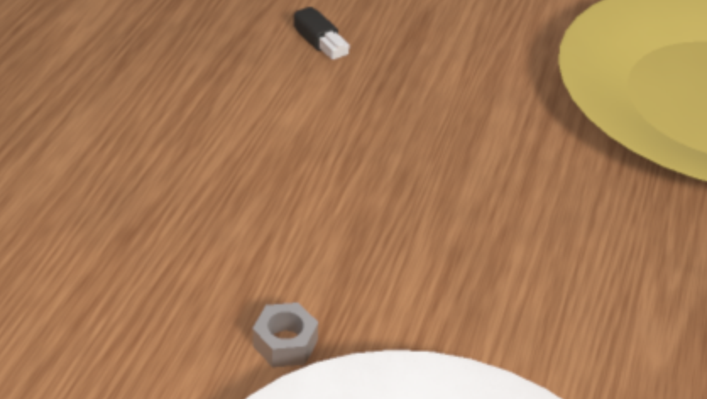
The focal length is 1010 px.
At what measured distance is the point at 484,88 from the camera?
607mm

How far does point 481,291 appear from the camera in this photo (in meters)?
0.488

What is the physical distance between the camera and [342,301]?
1.569ft

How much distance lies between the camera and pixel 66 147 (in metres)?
0.550

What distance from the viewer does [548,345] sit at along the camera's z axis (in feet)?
1.528

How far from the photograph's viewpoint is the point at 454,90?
604 mm

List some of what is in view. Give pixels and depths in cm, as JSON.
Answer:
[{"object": "nut", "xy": [284, 322], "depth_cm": 45.9}, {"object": "plug", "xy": [320, 32], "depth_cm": 61.8}]

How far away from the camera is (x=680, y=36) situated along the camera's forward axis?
0.644 meters
